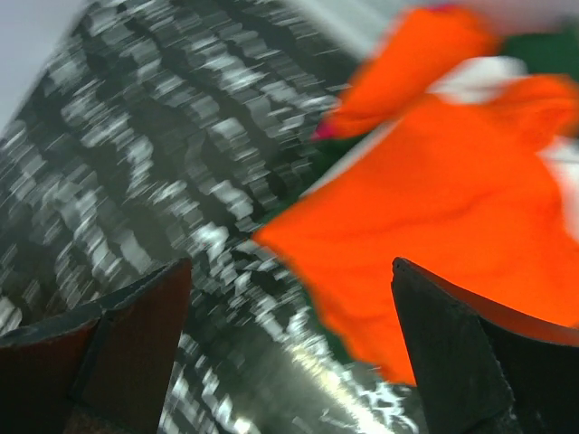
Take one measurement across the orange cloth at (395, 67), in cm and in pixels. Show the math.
Real span ~ 14.1 cm
Opposite edges: (341, 101), (477, 17)
Apparent span = sqrt((477 - 341)**2 + (101 - 17)**2) = 160 px
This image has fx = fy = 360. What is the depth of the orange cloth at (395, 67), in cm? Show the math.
Distance = focal length * real span / apparent span = 360 * 14.1 / 160 = 31.7 cm
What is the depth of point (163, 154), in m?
0.440
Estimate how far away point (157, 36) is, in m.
0.445
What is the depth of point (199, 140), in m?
0.425
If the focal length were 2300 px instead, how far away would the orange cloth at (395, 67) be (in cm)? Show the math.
Distance = focal length * real span / apparent span = 2300 * 14.1 / 160 = 202.7 cm
